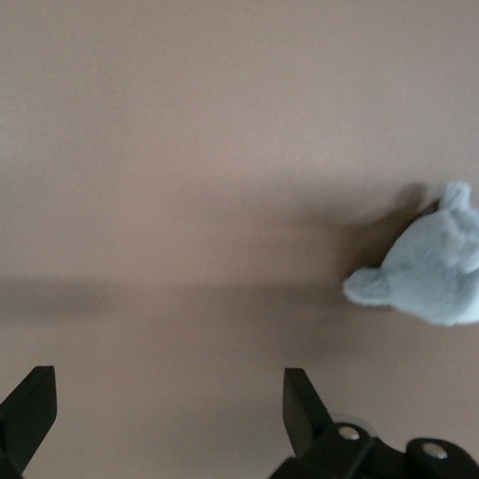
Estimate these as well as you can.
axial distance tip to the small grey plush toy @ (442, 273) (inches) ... 4.5
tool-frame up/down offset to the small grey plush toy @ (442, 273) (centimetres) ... 3.1 up
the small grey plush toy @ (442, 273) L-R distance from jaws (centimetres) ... 18.9 to the right
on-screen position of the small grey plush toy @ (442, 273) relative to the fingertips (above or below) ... above
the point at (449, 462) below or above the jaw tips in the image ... below
